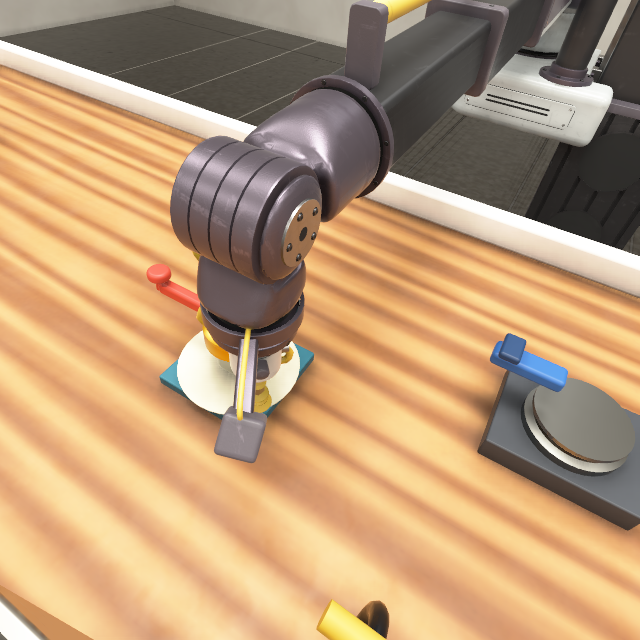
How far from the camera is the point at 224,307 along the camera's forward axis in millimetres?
264

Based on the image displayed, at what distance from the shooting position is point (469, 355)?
1.584 ft

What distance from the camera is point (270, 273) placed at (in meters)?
0.230

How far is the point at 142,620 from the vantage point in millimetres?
292

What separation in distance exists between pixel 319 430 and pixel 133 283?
11.48 inches

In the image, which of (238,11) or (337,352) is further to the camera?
(238,11)

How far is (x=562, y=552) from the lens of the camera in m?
0.344

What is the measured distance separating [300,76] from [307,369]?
3.707 metres

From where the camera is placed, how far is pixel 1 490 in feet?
1.127

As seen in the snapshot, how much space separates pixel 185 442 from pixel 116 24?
5149 mm

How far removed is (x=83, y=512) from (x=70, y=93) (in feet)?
2.977

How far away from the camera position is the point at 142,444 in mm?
379

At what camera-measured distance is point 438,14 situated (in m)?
0.428

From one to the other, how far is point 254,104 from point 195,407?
10.177 feet

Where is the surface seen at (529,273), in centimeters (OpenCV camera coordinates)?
(28.8, -6.4, 59.7)

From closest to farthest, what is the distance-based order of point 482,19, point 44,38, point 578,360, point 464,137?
point 482,19 → point 578,360 → point 464,137 → point 44,38

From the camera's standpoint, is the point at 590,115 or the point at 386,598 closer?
the point at 386,598

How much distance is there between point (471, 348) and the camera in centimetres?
49.0

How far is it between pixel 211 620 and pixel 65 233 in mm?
502

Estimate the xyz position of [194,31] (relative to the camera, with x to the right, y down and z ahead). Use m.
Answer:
(-1.221, -2.808, 4.226)

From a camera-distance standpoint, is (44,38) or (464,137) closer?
(464,137)

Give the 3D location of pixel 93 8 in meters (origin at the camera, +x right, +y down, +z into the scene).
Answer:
(-2.181, -2.999, 4.181)

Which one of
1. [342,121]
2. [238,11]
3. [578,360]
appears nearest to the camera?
[342,121]
